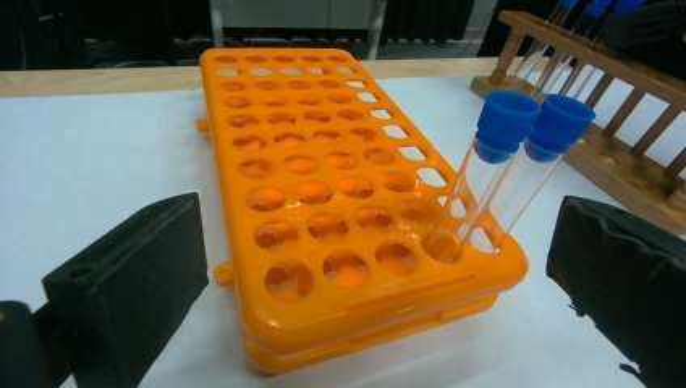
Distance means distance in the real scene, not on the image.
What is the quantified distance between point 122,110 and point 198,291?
0.861ft

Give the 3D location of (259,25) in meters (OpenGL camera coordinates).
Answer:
(-0.374, 0.762, -1.567)

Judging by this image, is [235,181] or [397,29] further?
[397,29]

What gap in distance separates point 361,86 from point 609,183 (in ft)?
0.713

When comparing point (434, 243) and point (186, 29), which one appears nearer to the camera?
point (434, 243)

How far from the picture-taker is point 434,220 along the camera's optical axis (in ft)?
0.548

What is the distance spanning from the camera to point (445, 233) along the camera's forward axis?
14.6 cm

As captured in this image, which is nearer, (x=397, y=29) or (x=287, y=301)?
(x=287, y=301)

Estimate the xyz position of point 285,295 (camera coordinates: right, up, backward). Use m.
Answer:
(-0.022, -0.038, -0.132)

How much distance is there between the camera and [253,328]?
0.118 m

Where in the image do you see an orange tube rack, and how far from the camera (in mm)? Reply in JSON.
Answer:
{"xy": [324, 186], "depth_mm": 173}

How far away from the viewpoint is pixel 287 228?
151mm

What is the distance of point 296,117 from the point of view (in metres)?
0.217

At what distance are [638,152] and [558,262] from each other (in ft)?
1.023

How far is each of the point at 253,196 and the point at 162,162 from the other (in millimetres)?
117

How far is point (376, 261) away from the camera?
0.470 ft

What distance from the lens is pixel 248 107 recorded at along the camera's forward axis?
0.227m

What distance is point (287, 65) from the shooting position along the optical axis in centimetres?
27.4
